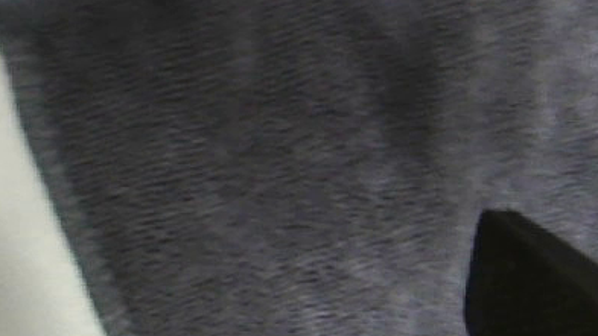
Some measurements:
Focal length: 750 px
Specify the displacement of the fingertips to the dark charcoal-grey terry towel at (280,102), resolved along the gripper's left-right, up-down and forward-back axes. [inches] Leave out the unit. Count right and down and forward as positive.

(+0.5, -0.6, +1.2)

